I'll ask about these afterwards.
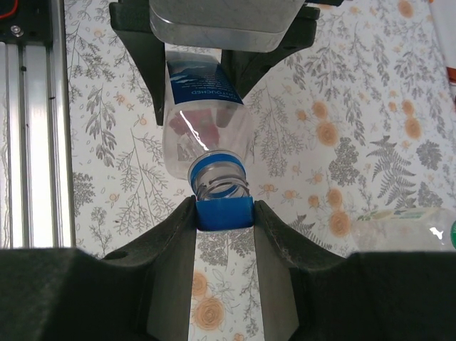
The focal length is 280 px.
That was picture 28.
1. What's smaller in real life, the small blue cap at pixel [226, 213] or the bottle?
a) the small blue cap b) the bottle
a)
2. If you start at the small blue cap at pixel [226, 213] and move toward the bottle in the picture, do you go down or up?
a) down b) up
b)
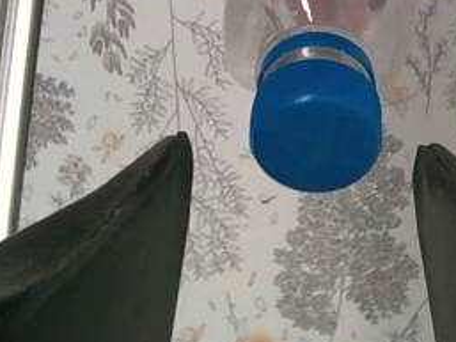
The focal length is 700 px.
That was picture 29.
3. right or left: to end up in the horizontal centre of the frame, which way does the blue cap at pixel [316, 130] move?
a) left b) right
a)
